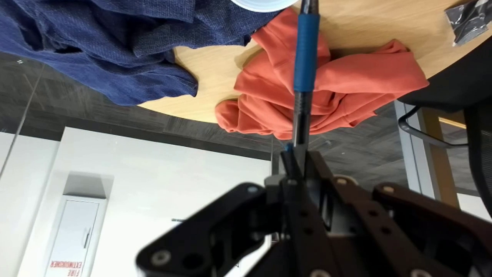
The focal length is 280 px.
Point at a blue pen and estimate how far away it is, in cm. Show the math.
Pixel: (308, 25)
Edge pixels: (293, 85), (313, 87)
Apparent span = √((313 − 293)² + (87 − 85)²) = 20 px
Real span ≈ 1.1 cm
Depth = focal length × real span / apparent span = 280 × 1.1 / 20 = 15.4 cm
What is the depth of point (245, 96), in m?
0.676
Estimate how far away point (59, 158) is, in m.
2.638
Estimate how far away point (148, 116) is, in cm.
273.0
